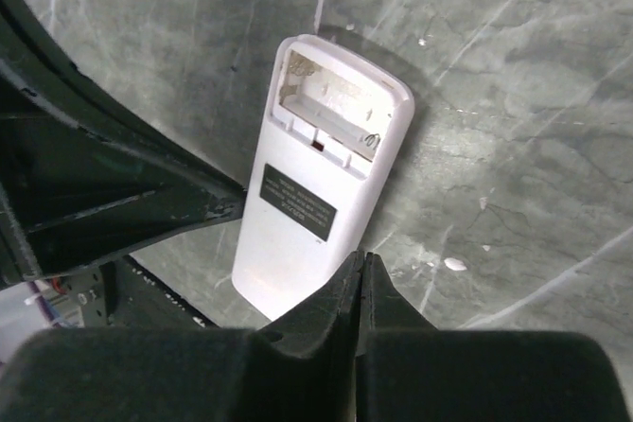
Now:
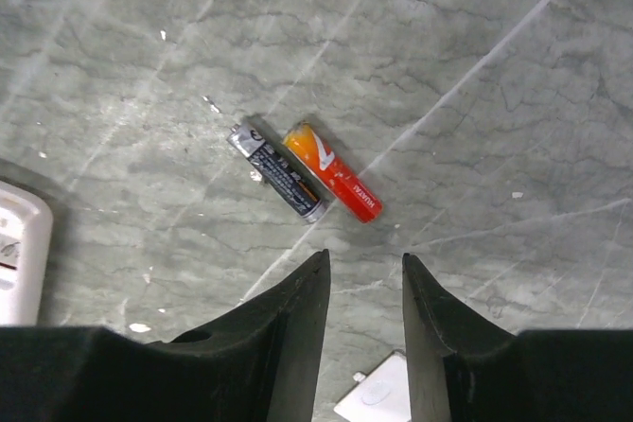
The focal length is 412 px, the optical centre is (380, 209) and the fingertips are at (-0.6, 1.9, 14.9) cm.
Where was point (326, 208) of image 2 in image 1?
out of view
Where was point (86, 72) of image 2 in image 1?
out of view
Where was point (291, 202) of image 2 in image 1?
out of view
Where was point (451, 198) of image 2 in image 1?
out of view
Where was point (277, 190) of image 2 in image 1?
out of view
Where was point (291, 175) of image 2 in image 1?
out of view
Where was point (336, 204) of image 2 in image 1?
out of view
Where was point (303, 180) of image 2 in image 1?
out of view
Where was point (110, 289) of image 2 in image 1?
[439, 209]
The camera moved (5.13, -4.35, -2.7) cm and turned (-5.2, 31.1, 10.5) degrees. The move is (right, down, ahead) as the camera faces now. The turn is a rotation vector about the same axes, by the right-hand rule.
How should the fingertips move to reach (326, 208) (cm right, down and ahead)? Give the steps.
Match in image 1: out of view, so can't triangulate
Depth by eye ≈ 15.8 cm
Right of the camera = (x - centre x) × depth / focal length = (326 - 380) × 15.8 / 412 = -2.1 cm
Down from the camera = (y - centre y) × depth / focal length = (208 - 209) × 15.8 / 412 = 0.0 cm
Offset = (right, down, depth) - fingertips = (-2.1, 0.0, 15.8) - (-0.6, 1.9, 14.9) = (-1.5, -1.9, 0.9) cm
Between the fingers? no
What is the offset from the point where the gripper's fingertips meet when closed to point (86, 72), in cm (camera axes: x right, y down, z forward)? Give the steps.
Match in image 1: out of view, so can't triangulate
Depth by eye ≈ 13.2 cm
Right of the camera = (x - centre x) × depth / focal length = (86 - 380) × 13.2 / 412 = -9.4 cm
Down from the camera = (y - centre y) × depth / focal length = (72 - 209) × 13.2 / 412 = -4.4 cm
Offset = (right, down, depth) - fingertips = (-9.4, -4.4, 13.2) - (-0.6, 1.9, 14.9) = (-8.8, -6.3, -1.7) cm
Between the fingers? no
